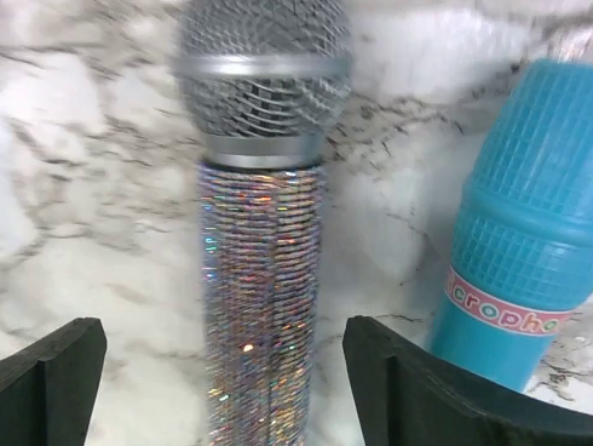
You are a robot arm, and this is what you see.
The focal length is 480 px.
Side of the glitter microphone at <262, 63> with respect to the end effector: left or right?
right
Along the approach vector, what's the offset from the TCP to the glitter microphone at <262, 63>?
2.7 centimetres
